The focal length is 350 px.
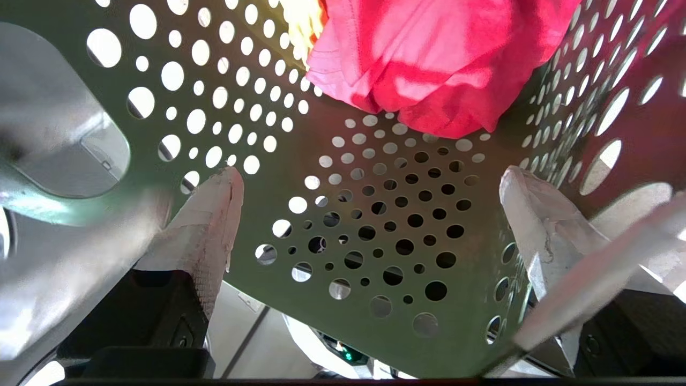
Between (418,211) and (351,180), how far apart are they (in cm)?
6.2

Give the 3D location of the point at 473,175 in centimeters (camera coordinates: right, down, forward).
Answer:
(10.0, -1.4, 26.8)

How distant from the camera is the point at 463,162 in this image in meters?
0.278

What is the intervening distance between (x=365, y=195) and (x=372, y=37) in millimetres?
118

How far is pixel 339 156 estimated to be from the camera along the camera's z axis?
0.301m

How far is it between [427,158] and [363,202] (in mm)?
68

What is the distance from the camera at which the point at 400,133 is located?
1.016ft

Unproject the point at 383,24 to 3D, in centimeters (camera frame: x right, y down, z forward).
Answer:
(2.7, -11.7, 23.9)

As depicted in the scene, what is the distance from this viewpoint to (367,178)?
0.288 meters

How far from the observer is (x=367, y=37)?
9.71 inches

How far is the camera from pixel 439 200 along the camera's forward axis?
261 mm

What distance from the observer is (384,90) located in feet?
0.937

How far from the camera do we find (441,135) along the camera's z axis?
286mm

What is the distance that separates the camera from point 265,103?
10.80 inches

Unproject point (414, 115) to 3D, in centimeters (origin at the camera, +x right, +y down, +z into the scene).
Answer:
(6.0, -6.6, 29.4)
